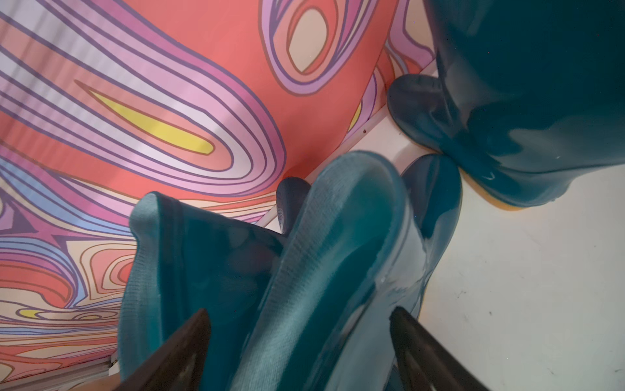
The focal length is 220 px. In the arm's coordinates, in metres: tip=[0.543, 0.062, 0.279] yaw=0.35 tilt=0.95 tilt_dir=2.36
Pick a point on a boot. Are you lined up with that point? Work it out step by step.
Boot: pixel (521, 106)
Going straight down, the gripper lands at: (397, 298)
Offset right in the image ≈ 0.119 m
Offset up in the image ≈ 0.116 m
Image right, in the arm's axes = (cos(yaw), sin(yaw)) = (cos(0.35), sin(0.35)) = (0.939, 0.343)
Image up, in the arm's axes = (-sin(yaw), cos(yaw)) = (-0.343, 0.939)
Move = offset right × image right + offset up × image up = 0.119 × (0.939, 0.343) + 0.116 × (-0.343, 0.939) = (0.072, 0.150) m
Target = tip + move = (0.543, 0.062) + (0.072, 0.150) = (0.615, 0.212) m
Length of the move = √(0.072² + 0.150²) = 0.166 m
Lined up (within 0.02 m)? 0.166 ≥ 0.02, so no
